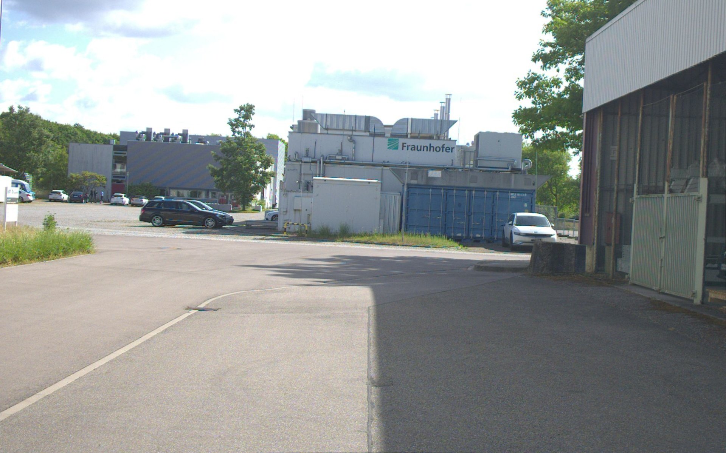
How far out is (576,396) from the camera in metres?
10.6

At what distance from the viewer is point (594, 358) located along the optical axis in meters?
13.7

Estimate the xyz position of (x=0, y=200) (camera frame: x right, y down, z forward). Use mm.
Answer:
(-8715, -515, 31360)

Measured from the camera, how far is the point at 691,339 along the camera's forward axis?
1598 cm

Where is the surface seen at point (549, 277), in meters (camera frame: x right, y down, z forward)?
(4.29, 1.26, 29.31)

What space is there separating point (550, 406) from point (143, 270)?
17.2 metres

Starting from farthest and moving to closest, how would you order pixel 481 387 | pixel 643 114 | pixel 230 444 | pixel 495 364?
pixel 643 114
pixel 495 364
pixel 481 387
pixel 230 444

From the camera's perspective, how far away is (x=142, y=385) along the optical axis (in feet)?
35.6

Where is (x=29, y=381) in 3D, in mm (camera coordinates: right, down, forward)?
(-2789, 1340, 10916)

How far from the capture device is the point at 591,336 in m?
16.0

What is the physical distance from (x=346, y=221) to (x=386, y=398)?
48925mm

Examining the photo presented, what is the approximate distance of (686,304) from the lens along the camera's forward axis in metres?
20.9

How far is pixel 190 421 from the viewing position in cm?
902

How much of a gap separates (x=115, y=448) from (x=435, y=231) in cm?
5201

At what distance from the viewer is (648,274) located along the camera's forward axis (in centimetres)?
2585

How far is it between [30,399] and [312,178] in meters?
55.9

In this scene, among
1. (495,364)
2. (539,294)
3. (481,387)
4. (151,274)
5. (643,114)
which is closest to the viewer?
(481,387)

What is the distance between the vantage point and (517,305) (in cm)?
2057

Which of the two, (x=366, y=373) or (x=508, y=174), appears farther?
(x=508, y=174)

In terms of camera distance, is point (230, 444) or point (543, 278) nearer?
point (230, 444)

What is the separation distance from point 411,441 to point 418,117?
58332 mm

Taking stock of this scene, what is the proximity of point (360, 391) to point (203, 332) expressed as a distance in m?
5.35

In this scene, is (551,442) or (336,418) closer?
(551,442)
